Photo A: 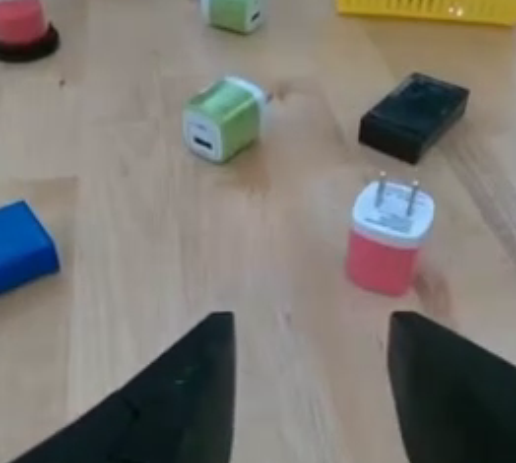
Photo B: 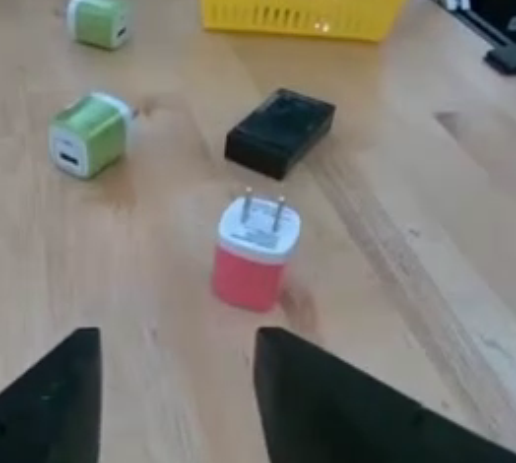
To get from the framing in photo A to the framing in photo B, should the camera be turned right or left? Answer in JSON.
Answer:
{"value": "right"}
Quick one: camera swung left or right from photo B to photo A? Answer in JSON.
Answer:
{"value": "left"}
